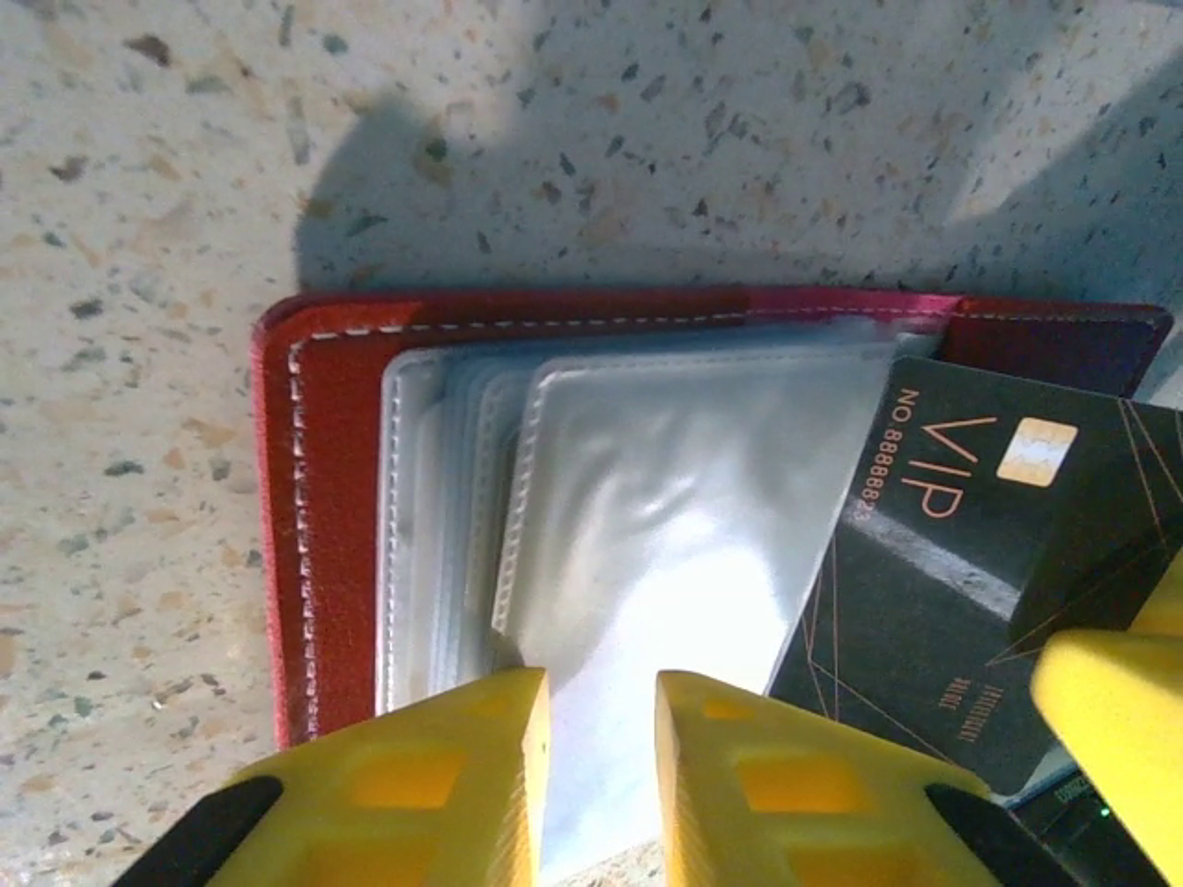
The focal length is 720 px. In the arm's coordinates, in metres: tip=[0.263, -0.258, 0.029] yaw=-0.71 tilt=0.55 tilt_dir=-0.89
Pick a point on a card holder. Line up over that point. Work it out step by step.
Card holder: at (324, 462)
Going straight down, the gripper lands at: (577, 673)
Gap right in the image ≈ -0.025 m
Gap up in the image ≈ 0.039 m
Image right, in the arm's axes = (cos(yaw), sin(yaw)) = (cos(-0.71), sin(-0.71)) = (0.758, -0.652)
Image up, in the arm's axes = (-sin(yaw), cos(yaw)) = (0.652, 0.758)
Move = gap right × image right + gap up × image up = -0.025 × (0.758, -0.652) + 0.039 × (0.652, 0.758) = (0.006, 0.046) m
Goal = tip + move = (0.263, -0.258) + (0.006, 0.046) = (0.269, -0.212) m
Length of the move = √(0.006² + 0.046²) = 0.046 m
Lined up already (within 0.02 m)? 0.046 ≥ 0.02, so no
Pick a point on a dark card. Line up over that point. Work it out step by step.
Dark card: at (962, 555)
Going straight down, the gripper lands at: (577, 673)
Gap right in the image ≈ 0.071 m
Gap up in the image ≈ -0.004 m
Image right, in the arm's axes = (cos(yaw), sin(yaw)) = (cos(-0.71), sin(-0.71)) = (0.758, -0.652)
Image up, in the arm's axes = (-sin(yaw), cos(yaw)) = (0.652, 0.758)
Move = gap right × image right + gap up × image up = 0.071 × (0.758, -0.652) + (-0.004) × (0.652, 0.758) = (0.051, -0.049) m
Goal = tip + move = (0.263, -0.258) + (0.051, -0.049) = (0.314, -0.307) m
Length of the move = √(0.051² + (-0.049)²) = 0.071 m
Lined up already (within 0.02 m)? 0.071 ≥ 0.02, so no
